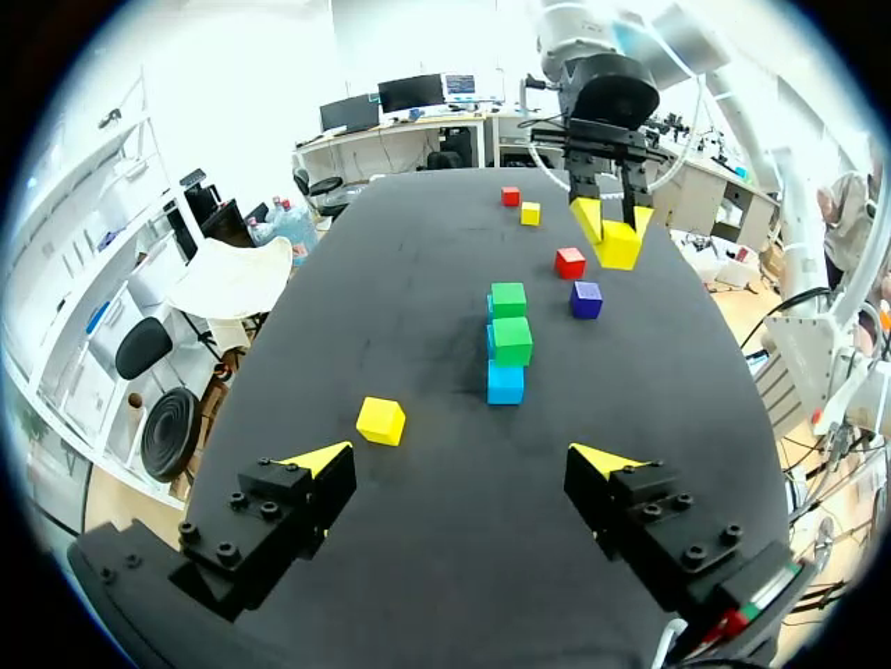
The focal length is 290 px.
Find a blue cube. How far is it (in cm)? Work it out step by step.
Pixel: (506, 379)
Edge pixels: (487, 382), (524, 382)
Size in pixels = 524 − 487 = 37 px
Physical size ≈ 3.1 cm
Depth = focal length × physical size / size in pixels = 290 × 3.1 / 37 = 24.3 cm
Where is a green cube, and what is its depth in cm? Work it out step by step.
Pixel: (511, 333)
Edge pixels: (512, 319), (514, 366)
Size in pixels = √((514 − 512)² + (366 − 319)²) = 47 px
Physical size ≈ 4.0 cm
Depth = focal length × physical size / size in pixels = 290 × 4.0 / 47 = 24.7 cm
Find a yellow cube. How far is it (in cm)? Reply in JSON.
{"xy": [382, 417], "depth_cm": 23.2}
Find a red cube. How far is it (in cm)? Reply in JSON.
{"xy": [571, 261], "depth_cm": 35.1}
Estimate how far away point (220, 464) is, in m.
0.23
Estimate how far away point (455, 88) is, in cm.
201.7
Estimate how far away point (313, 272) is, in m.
0.43
